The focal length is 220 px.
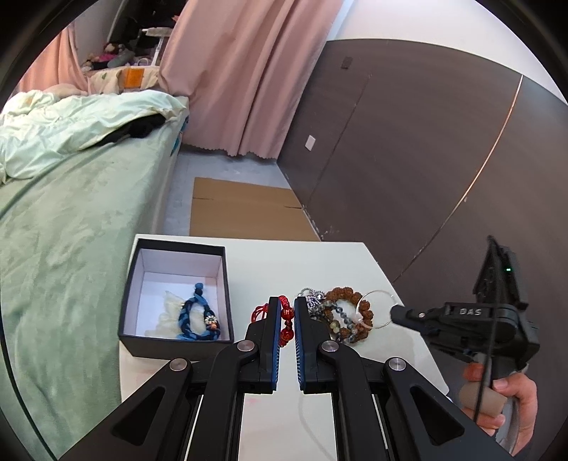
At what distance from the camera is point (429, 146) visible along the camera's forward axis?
0.597 meters

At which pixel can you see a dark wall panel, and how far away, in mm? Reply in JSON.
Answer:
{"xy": [408, 141], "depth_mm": 681}

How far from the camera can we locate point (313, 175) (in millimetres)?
1283

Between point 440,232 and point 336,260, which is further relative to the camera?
point 440,232

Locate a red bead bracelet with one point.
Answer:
[287,319]

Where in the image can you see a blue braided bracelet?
[197, 319]

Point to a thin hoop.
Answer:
(382, 301)

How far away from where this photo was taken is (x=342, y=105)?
39.87 inches

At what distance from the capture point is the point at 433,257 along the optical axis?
1.986ft

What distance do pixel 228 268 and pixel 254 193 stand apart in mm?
1086

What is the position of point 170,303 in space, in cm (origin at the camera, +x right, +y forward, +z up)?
(-12.7, 21.2, -6.2)

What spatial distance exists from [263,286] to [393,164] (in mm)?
756

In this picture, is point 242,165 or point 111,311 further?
point 242,165

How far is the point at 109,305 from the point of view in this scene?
7.53 inches

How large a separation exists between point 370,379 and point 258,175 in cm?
158.2

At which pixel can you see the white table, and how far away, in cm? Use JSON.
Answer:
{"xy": [319, 262], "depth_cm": 36.9}

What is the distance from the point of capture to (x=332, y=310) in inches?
11.90

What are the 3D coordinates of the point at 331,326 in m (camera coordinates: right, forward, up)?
(0.059, 0.266, -0.103)

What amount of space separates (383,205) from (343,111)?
2.046ft

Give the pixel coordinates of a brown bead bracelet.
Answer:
(365, 308)

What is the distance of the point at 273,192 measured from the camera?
1.400m

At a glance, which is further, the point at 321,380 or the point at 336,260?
the point at 336,260

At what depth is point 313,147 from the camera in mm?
1278
